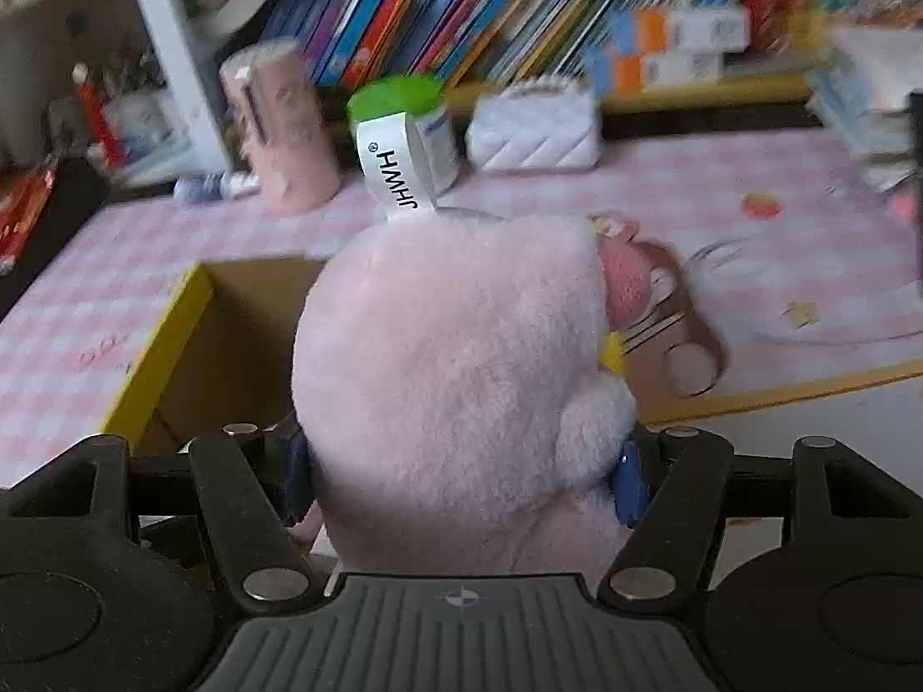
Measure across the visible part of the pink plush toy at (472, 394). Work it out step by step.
Physical span: about 6.0 cm
Opposite edges: (292, 383), (636, 404)
Span in the image = sqrt((636 - 292)^2 + (404 - 383)^2) = 345 px
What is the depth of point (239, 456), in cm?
8.7
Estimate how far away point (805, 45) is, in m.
0.634
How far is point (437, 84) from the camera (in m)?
0.572
